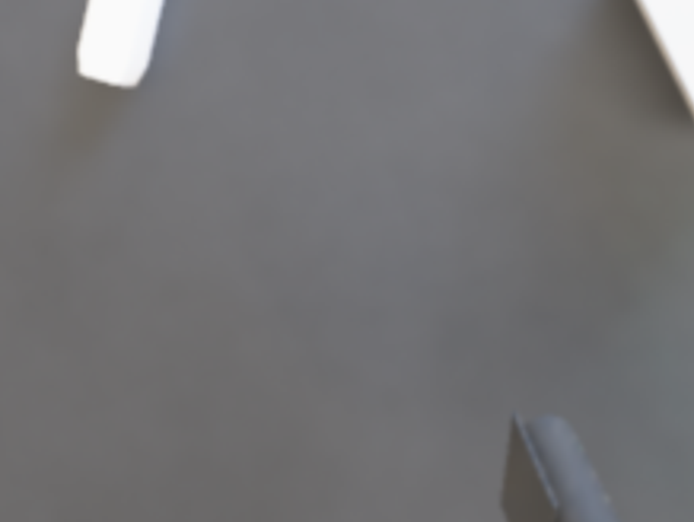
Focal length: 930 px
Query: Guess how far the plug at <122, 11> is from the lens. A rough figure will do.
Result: Approximately 25 cm
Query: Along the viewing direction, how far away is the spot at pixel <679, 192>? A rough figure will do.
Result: Approximately 24 cm
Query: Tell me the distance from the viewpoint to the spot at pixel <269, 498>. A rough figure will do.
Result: Approximately 28 cm
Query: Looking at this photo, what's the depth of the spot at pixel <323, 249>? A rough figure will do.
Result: Approximately 26 cm
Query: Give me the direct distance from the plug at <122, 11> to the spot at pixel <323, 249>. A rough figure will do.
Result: Approximately 9 cm
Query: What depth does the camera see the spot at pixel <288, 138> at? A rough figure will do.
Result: Approximately 26 cm
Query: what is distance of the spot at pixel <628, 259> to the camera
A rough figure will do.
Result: Approximately 24 cm
